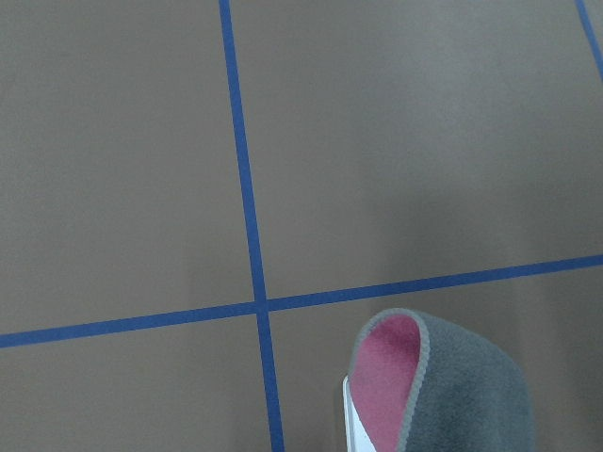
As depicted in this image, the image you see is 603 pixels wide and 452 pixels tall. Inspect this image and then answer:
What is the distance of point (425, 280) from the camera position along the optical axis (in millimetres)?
392

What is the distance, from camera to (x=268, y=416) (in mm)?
349

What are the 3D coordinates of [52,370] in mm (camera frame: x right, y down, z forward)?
(-192, 109, 335)

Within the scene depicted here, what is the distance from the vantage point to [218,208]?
38.1 cm

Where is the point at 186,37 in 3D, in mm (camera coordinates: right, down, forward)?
(-110, -182, 415)

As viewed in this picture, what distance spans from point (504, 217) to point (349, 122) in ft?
0.569

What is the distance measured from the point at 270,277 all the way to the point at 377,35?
10.59 inches

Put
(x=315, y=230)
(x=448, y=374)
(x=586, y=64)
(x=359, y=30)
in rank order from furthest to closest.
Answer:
(x=586, y=64), (x=359, y=30), (x=315, y=230), (x=448, y=374)

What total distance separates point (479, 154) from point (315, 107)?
0.167 metres

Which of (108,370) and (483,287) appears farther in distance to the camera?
(483,287)

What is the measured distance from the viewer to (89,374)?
0.338 metres

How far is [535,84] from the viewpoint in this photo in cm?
45.8

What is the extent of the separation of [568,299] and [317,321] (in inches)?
9.39

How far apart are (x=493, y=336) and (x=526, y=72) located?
27.8 cm

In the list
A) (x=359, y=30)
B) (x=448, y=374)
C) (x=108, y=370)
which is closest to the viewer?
(x=448, y=374)

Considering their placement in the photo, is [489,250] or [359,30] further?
[359,30]

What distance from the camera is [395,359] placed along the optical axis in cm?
25.9

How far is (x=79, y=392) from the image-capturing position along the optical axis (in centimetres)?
33.4

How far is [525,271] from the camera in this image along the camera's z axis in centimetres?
40.8

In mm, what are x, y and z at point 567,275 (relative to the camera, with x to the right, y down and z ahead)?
(251, 44, 413)

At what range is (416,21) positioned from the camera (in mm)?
456

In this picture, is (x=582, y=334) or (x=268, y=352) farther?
(x=582, y=334)

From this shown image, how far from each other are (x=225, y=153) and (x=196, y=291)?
12.5 centimetres
